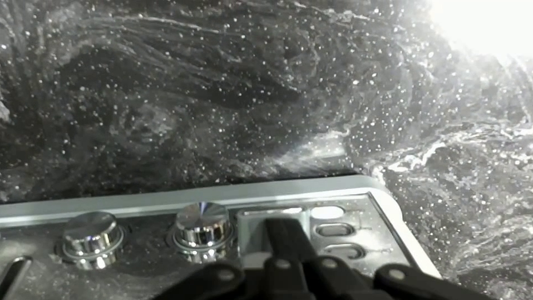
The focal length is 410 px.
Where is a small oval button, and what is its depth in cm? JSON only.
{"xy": [327, 211], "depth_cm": 21.6}
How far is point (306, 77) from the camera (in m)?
0.221
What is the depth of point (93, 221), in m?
0.203
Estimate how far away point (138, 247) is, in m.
0.200
